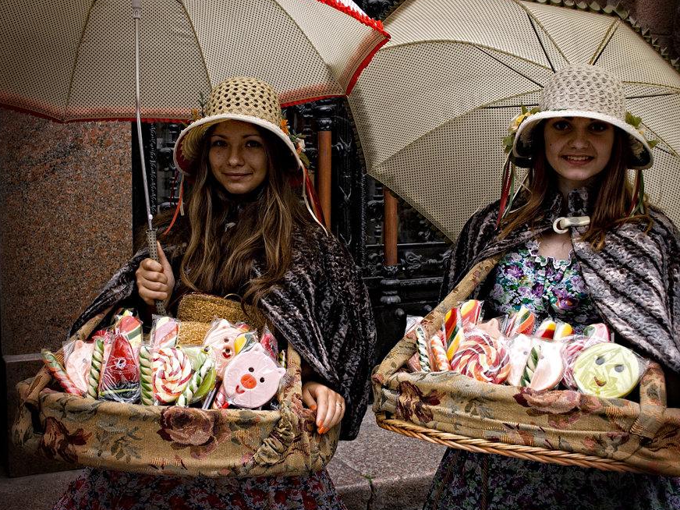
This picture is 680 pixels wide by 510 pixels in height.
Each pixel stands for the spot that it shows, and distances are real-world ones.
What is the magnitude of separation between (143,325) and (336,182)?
2.24 meters

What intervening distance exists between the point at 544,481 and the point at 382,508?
5.07ft

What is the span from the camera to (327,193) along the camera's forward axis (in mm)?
4476

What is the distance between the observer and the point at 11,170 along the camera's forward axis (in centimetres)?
355

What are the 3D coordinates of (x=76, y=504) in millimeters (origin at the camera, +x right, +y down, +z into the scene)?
(-791, 749, 2360)

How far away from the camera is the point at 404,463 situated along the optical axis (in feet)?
12.6

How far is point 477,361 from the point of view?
78.0 inches

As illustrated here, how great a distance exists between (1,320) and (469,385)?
2.56 meters

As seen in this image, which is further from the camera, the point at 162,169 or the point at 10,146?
the point at 162,169

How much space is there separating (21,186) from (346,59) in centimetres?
177

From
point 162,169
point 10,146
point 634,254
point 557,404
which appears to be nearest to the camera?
point 557,404

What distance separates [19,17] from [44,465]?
2.07 meters

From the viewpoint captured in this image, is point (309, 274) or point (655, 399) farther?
point (309, 274)

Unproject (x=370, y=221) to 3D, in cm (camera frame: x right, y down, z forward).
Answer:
(19, -20, 472)

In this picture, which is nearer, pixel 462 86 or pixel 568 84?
pixel 568 84

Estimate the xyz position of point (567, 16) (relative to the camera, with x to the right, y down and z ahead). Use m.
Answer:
(0.77, -0.81, 2.60)

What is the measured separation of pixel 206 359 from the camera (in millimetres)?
1999

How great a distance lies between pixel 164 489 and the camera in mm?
2287

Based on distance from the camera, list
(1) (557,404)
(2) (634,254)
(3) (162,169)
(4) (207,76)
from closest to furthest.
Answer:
(1) (557,404) → (2) (634,254) → (4) (207,76) → (3) (162,169)

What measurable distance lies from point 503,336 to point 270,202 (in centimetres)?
88

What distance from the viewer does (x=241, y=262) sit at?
8.14 feet

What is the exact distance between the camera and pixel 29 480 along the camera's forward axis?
3573 millimetres

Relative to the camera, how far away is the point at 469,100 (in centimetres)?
290
